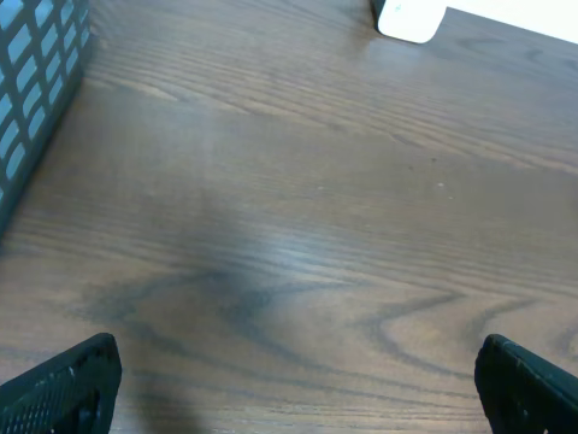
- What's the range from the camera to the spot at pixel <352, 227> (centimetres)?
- 37.1 cm.
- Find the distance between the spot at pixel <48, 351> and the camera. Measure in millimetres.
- 257 mm.
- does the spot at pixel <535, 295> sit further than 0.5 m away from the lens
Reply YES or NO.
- NO.
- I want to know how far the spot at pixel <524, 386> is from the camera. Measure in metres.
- 0.073 m.
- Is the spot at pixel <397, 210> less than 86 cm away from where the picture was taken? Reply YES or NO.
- YES.
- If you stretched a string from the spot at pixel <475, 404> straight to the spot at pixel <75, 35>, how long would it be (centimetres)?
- 44.0 cm.
